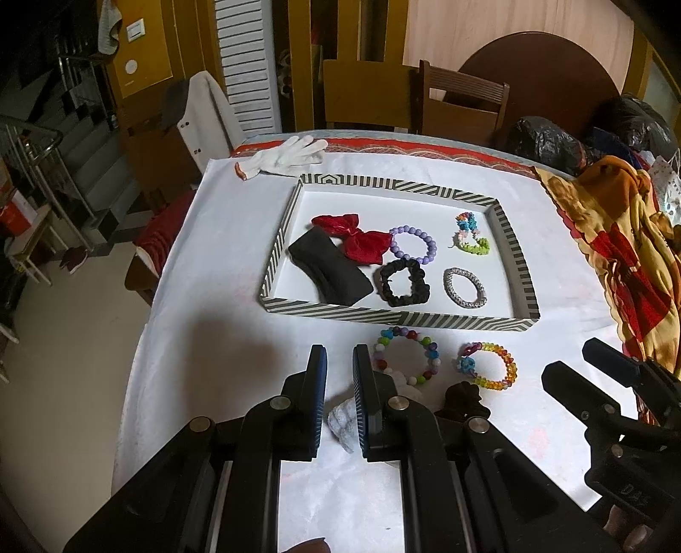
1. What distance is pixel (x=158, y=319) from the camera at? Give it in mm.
278 mm
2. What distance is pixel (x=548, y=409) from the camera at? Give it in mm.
219 mm
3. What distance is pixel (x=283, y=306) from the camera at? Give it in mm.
269 mm
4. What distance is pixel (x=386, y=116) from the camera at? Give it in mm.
848 mm
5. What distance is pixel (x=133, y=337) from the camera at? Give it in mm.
1029 mm
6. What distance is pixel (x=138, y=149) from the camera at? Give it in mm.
684 mm
